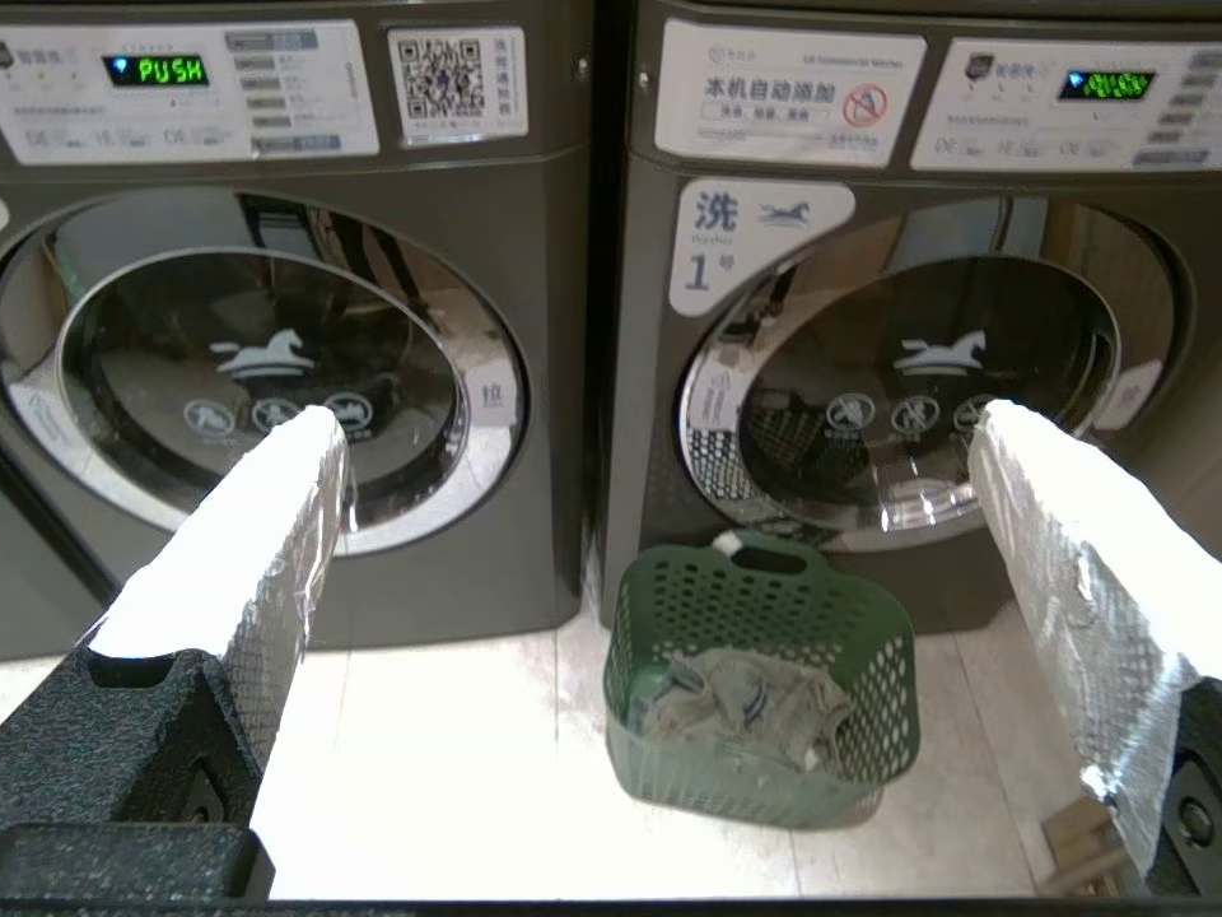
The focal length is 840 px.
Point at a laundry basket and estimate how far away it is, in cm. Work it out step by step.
Location: (761, 599)
Opposite edges: (740, 818), (791, 544)
Size in pixels = sqrt((791 - 740)^2 + (818 - 544)^2) = 279 px
Physical size: about 38.5 cm
Depth = focal length * physical size / size in pixels = 840 * 38.5 / 279 = 115.9 cm
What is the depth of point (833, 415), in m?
0.945
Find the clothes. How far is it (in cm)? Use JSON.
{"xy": [735, 708], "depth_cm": 120.3}
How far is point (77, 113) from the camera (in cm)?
62.9
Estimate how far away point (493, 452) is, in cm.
99.7
